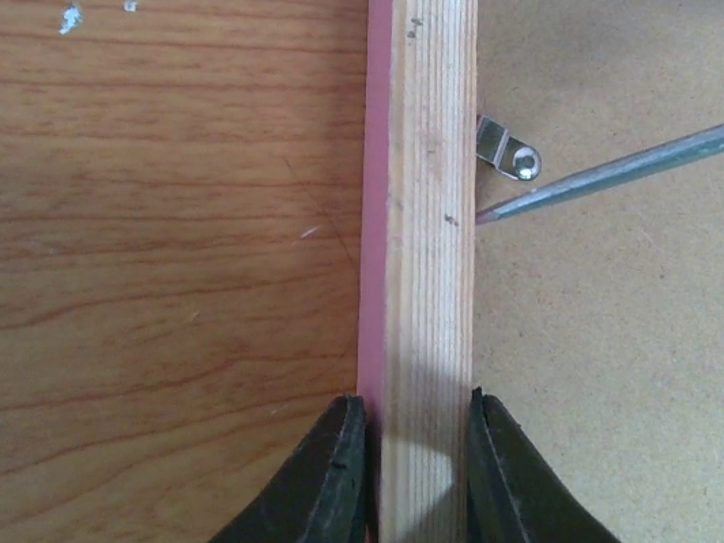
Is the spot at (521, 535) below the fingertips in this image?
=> Yes.
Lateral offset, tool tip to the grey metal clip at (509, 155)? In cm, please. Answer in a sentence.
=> The lateral move that lines the hand up with the grey metal clip at (509, 155) is 1.9 centimeters right.
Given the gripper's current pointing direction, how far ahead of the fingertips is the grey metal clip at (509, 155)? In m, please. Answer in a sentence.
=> The forward offset of the grey metal clip at (509, 155) from the gripper's fingertips along the approach axis is 0.030 meters.
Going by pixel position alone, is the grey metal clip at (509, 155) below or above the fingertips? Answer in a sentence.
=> In the photo, the grey metal clip at (509, 155) is above the fingertips.
